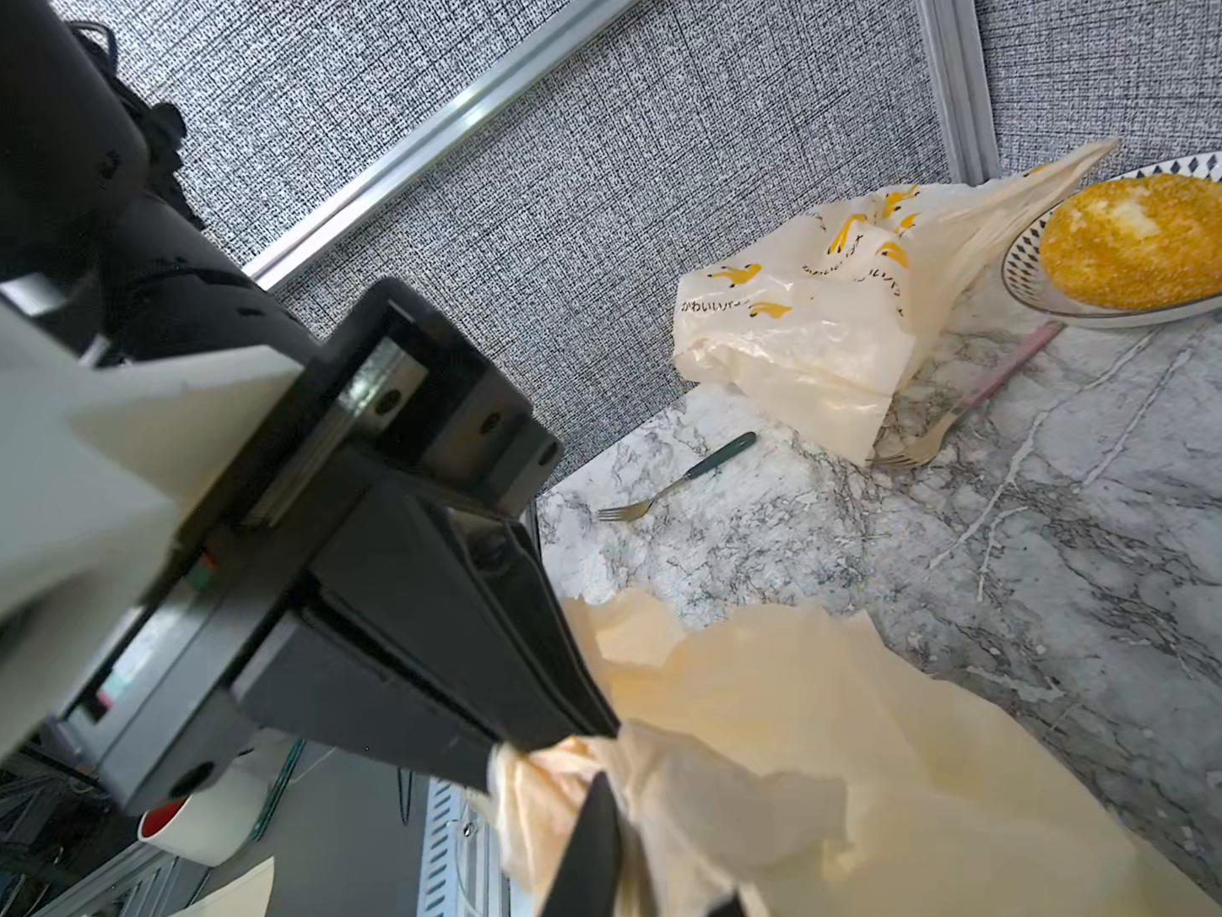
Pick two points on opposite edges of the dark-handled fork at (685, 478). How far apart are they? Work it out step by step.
True size ≈ 19.2 cm
Edges: (607, 521), (756, 441)
Size in pixels = √((756 - 607)² + (521 - 441)²) = 169 px
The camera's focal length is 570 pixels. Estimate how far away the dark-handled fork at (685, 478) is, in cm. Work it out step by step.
Depth = focal length · true size / size in pixels = 570 · 19.2 / 169 = 64.8 cm
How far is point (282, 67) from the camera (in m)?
0.571
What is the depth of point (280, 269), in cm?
63.6
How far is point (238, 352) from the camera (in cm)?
9.4
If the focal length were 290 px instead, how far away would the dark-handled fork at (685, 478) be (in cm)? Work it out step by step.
Depth = focal length · true size / size in pixels = 290 · 19.2 / 169 = 32.9 cm
